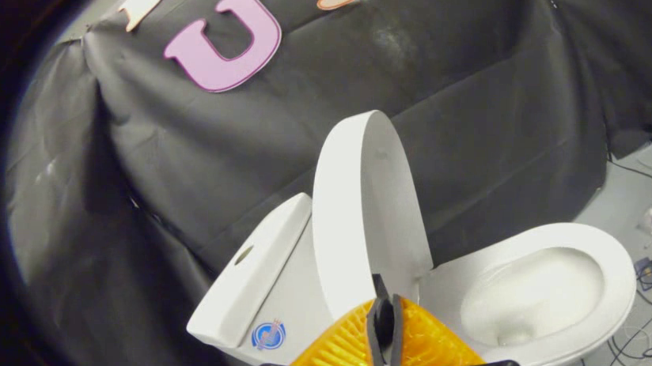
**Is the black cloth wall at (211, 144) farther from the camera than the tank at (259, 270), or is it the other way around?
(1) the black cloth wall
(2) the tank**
(1)

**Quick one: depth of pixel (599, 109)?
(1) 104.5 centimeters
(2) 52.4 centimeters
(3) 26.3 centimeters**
(2)

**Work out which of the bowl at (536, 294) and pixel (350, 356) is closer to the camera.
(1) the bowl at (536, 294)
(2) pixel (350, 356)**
(2)

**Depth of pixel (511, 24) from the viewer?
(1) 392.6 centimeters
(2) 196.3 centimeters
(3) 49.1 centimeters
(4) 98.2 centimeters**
(3)

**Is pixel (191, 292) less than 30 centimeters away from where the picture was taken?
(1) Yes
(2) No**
(2)

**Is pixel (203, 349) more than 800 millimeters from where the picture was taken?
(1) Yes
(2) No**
(2)

